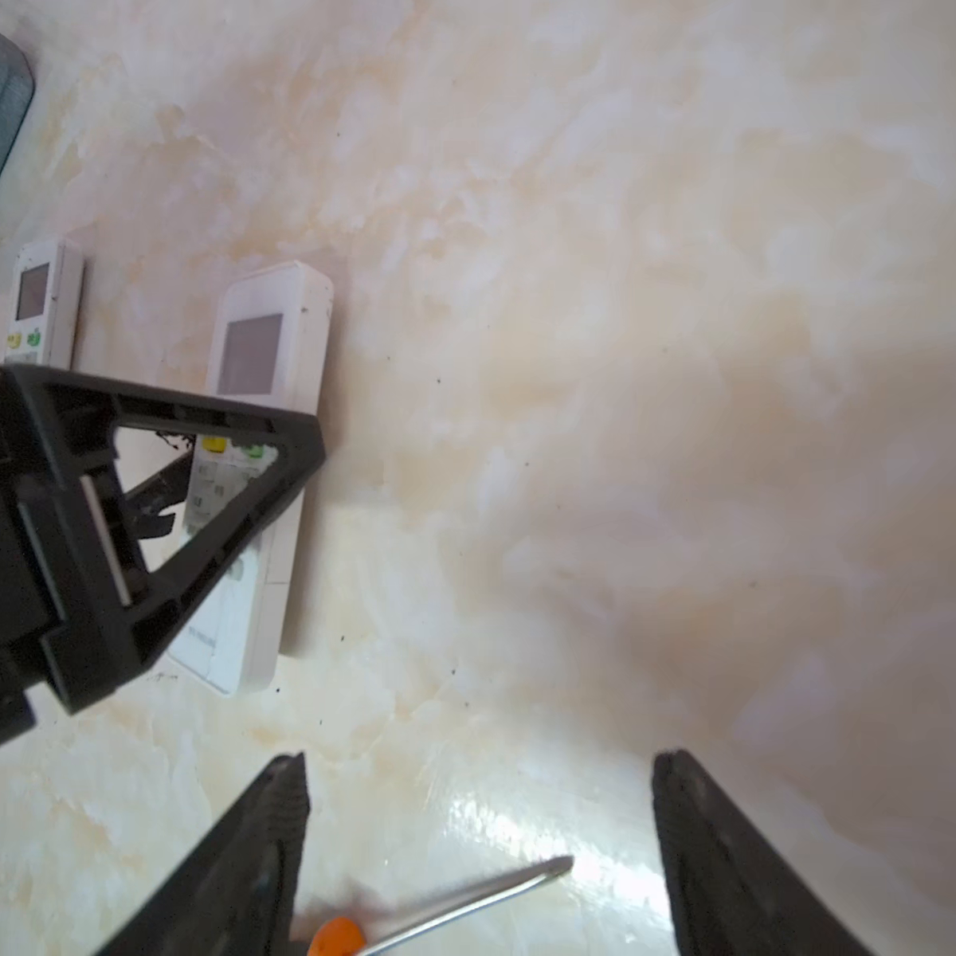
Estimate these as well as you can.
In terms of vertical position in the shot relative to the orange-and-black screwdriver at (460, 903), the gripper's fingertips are further up.
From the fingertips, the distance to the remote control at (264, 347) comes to 13.9cm.
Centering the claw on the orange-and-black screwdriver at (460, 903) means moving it 0.2cm to the left and 7.2cm down.
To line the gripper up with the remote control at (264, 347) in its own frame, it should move 6.6cm to the left and 4.5cm up.
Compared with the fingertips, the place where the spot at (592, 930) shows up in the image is lower.
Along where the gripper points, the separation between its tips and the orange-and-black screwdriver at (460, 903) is 1.9cm.
